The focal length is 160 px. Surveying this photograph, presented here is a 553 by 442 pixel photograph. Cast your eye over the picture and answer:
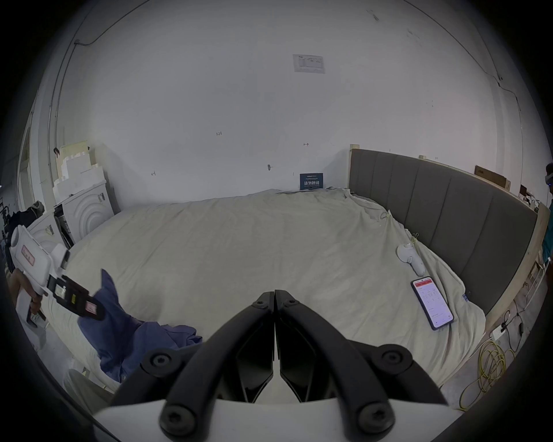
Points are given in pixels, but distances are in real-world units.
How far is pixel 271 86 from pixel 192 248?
1.113 metres

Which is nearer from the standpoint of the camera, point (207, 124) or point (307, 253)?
point (307, 253)

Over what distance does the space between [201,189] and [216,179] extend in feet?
0.509

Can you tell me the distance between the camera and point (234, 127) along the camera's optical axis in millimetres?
994

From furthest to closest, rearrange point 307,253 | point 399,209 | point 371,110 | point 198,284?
point 371,110 > point 399,209 > point 307,253 > point 198,284

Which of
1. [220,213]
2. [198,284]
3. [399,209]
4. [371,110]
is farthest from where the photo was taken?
[371,110]

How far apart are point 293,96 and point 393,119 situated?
0.851 m

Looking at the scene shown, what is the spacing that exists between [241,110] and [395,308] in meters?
1.287

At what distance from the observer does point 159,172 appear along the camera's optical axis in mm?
1086

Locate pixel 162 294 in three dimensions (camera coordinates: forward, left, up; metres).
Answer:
(0.361, 0.327, -0.208)

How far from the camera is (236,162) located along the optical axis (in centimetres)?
110.6

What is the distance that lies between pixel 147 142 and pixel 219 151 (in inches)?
26.61

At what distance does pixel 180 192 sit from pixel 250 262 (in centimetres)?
105.2

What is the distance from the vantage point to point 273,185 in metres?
1.194

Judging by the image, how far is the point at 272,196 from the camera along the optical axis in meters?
1.037

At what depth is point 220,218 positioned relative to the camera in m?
0.777

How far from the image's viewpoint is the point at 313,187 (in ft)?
3.970

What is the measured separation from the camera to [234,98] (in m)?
0.899

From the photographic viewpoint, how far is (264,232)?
635 millimetres

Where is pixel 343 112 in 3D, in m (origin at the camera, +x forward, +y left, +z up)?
(0.958, -0.483, 0.796)

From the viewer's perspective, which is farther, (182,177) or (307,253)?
(182,177)

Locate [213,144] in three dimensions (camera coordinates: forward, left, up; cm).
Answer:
(103.6, 45.7, 55.7)
